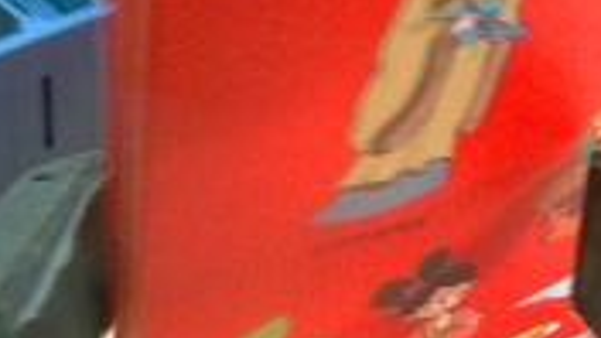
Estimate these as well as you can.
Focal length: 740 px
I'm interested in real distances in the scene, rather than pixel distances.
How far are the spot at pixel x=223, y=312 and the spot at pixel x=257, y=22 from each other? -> 4.7 cm
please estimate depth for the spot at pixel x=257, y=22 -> 7.0 cm
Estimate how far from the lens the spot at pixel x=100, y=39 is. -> 19.1 cm
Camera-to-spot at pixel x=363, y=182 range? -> 9.6 cm
